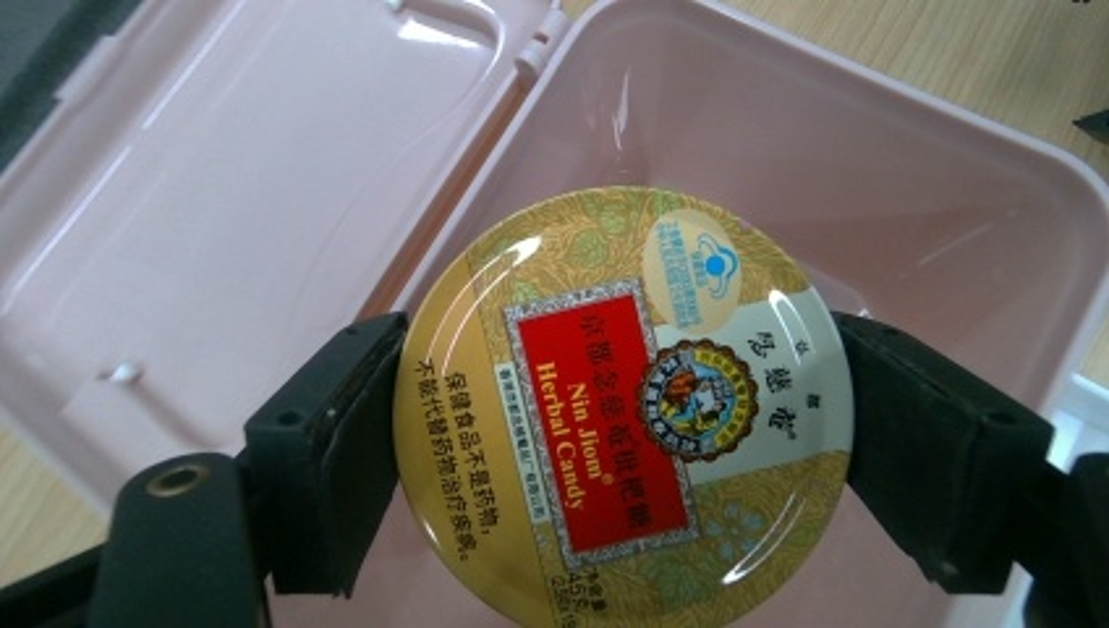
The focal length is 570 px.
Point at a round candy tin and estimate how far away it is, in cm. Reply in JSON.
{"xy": [621, 425], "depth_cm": 7.9}
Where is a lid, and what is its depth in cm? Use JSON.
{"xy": [262, 121], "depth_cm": 21.8}
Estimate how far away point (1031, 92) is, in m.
0.283
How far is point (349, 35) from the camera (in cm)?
22.2
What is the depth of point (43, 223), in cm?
21.4
